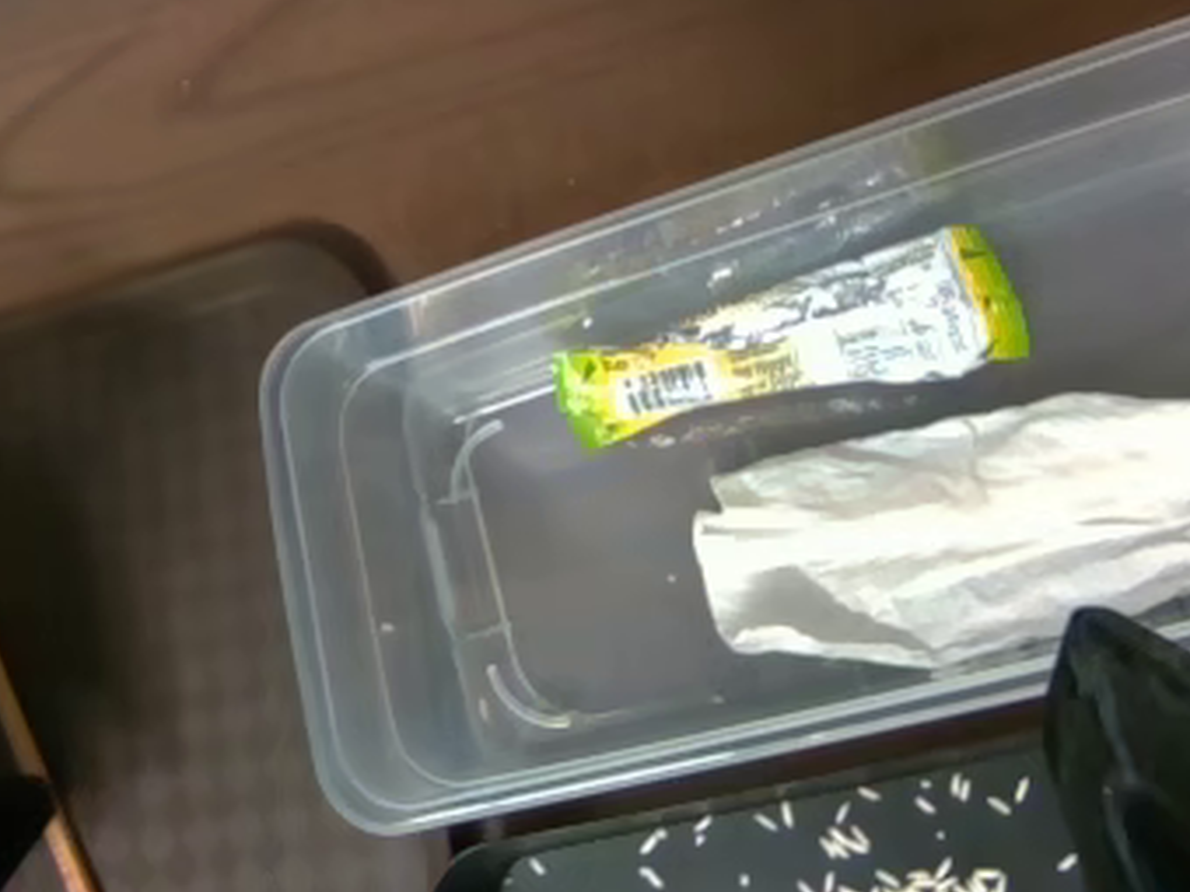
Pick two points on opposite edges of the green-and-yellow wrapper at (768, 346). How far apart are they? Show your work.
Real size ~ 13.6 cm
Edge pixels: (556, 400), (1014, 285)
Apparent size = sqrt((1014 - 556)**2 + (400 - 285)**2) = 472 px
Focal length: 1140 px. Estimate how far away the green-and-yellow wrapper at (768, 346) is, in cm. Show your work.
Distance = focal length * real size / apparent size = 1140 * 13.6 / 472 = 32.8 cm
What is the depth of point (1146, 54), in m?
0.279
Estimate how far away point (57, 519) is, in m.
0.447
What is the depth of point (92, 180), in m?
0.491
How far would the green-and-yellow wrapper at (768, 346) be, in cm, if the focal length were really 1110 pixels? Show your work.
Distance = focal length * real size / apparent size = 1110 * 13.6 / 472 = 32.0 cm
